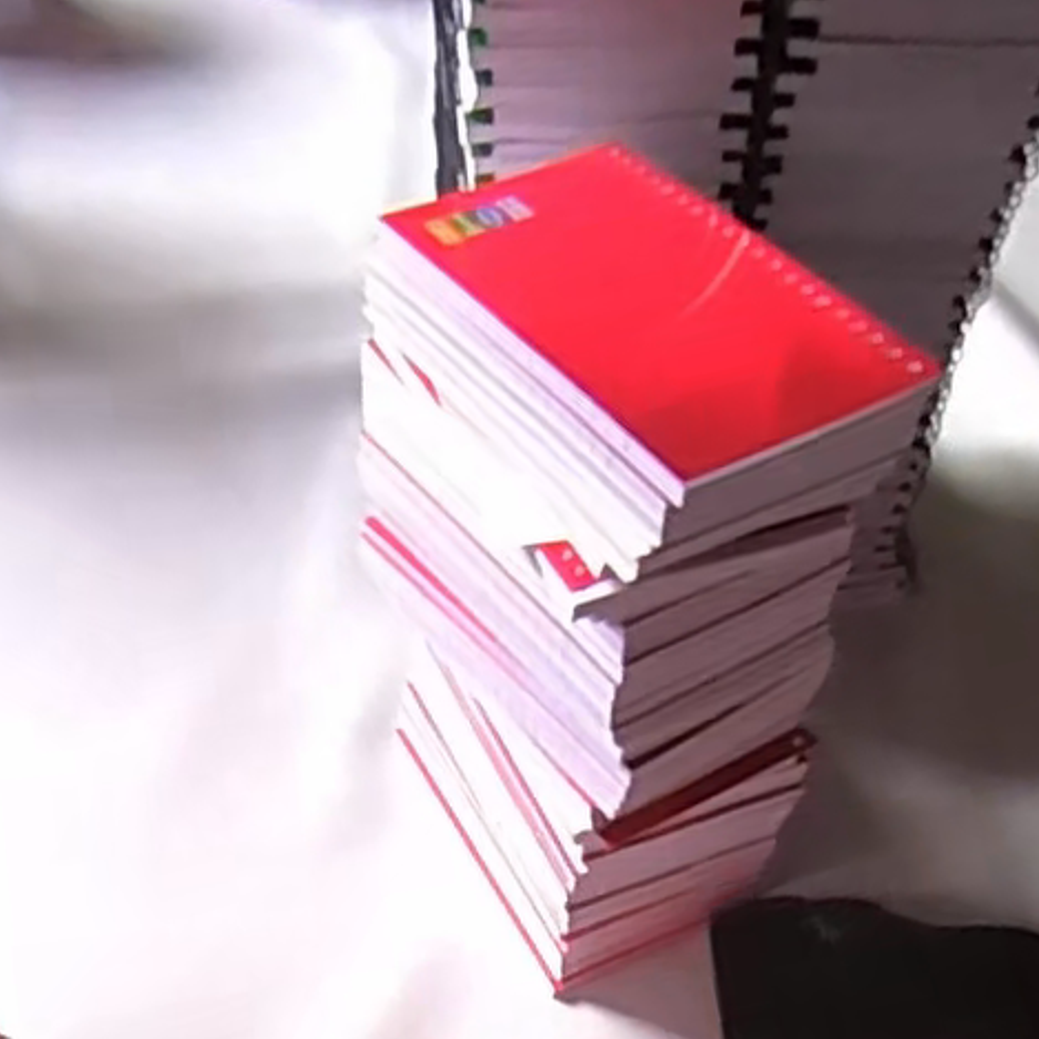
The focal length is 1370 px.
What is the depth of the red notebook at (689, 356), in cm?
34.7
